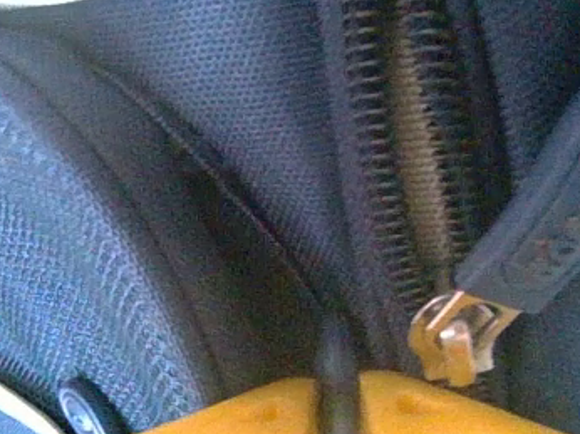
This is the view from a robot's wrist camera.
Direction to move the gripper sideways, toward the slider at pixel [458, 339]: right.
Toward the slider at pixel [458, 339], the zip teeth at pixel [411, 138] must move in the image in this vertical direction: down.
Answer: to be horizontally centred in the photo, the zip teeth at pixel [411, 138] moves left.
